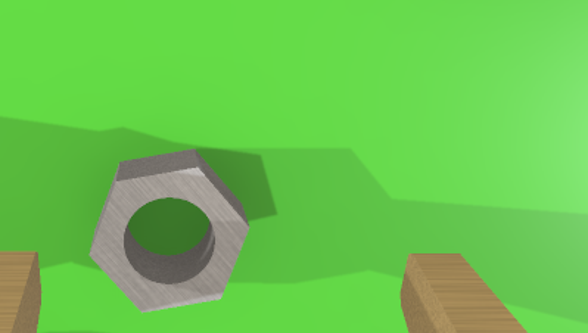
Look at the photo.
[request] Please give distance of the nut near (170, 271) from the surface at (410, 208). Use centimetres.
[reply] 5.0 centimetres.
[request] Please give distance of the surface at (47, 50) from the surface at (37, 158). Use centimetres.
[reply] 2.1 centimetres.
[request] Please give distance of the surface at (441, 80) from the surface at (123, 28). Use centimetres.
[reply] 6.2 centimetres.
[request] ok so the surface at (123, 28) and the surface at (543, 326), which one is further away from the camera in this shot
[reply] The surface at (543, 326).
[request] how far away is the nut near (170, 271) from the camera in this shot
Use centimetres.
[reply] 14.5 centimetres.
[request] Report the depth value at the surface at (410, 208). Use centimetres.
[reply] 15.8 centimetres.
